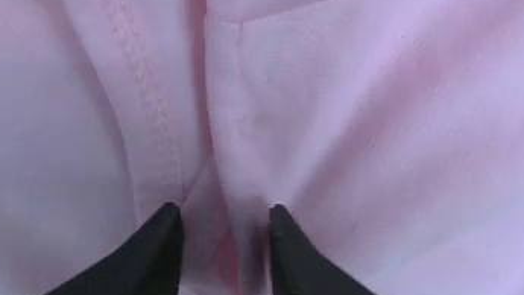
Ignoring sideways offset, the light pink fabric t-shirt at 430,22 is ahead of the fingertips along the gripper's axis by 0.031 m.
To line up with the light pink fabric t-shirt at 430,22, the gripper must shift right.
